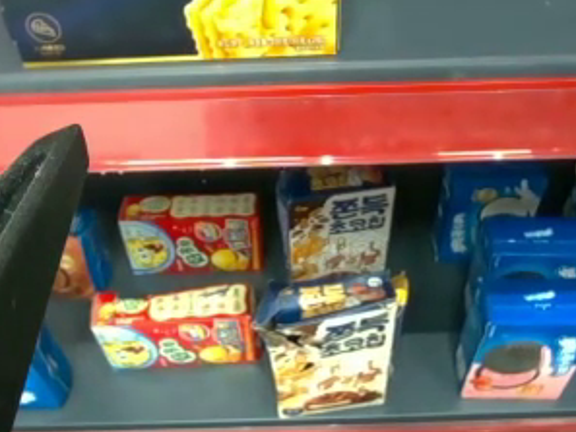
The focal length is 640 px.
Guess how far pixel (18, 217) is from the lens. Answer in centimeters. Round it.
It's about 10 centimeters away.
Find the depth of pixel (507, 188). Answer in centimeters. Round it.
65 centimeters or so.
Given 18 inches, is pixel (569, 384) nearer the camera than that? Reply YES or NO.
NO.
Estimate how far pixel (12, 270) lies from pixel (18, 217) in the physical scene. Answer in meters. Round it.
About 0.01 meters.
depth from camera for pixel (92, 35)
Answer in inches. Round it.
Maybe 12 inches.
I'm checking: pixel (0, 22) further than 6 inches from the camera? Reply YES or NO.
YES.
